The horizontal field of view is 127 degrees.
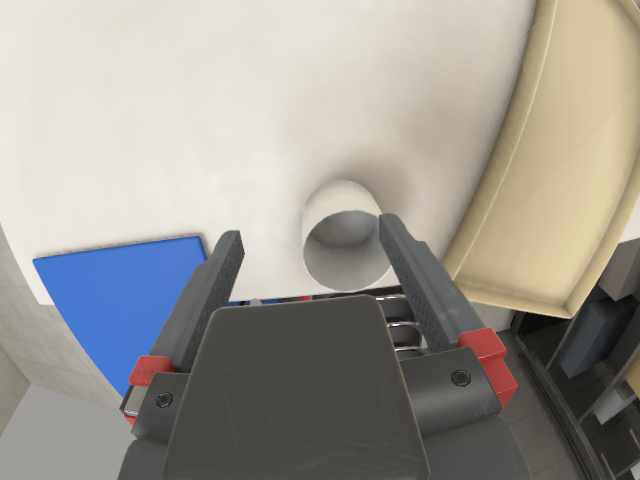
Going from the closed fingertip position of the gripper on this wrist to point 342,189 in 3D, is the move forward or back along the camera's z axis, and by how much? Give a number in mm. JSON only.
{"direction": "forward", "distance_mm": 60}

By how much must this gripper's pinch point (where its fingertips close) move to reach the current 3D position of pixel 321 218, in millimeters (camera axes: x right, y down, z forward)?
(7, -11, 26)

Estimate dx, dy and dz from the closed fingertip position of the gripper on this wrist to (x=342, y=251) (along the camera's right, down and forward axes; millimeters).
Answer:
(27, 14, 108)

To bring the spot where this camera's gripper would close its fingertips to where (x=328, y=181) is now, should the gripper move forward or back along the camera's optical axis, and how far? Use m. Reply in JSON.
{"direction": "forward", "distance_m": 0.084}

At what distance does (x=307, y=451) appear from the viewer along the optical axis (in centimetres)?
2.6

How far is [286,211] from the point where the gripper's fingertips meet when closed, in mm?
102

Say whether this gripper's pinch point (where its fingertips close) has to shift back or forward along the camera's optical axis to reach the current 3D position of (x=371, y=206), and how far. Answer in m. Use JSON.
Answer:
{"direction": "forward", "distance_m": 0.038}

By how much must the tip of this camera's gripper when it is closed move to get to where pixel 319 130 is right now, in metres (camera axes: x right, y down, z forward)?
(0.005, -0.089, 0.063)

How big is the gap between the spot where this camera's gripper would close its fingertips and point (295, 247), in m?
0.115

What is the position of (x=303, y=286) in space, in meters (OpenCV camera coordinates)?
(-0.017, 0.049, 0.304)

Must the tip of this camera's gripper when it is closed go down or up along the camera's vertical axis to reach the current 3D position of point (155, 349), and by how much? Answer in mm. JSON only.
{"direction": "down", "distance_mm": 40}

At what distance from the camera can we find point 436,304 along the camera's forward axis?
3.58 inches

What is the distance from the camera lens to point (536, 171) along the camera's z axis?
0.810 feet

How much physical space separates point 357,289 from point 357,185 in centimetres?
9.0

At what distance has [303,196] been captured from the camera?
258 millimetres

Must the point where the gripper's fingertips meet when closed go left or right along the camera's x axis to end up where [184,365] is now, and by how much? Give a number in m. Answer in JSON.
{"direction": "left", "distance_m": 0.037}

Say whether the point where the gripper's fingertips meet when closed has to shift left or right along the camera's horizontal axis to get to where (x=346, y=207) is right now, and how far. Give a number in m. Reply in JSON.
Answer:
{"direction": "right", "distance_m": 0.024}

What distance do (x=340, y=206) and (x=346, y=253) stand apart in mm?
84

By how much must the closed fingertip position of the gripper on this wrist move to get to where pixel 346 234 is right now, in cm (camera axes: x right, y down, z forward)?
(3.1, -0.2, 10.7)

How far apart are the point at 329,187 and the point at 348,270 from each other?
72 millimetres
